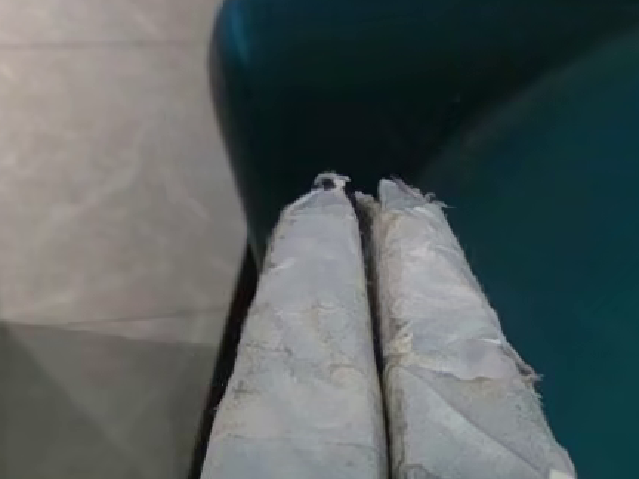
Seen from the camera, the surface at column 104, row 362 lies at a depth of 1113 millimetres.
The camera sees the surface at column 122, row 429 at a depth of 1049 millimetres.
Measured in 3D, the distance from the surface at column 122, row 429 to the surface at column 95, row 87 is 659 millimetres.
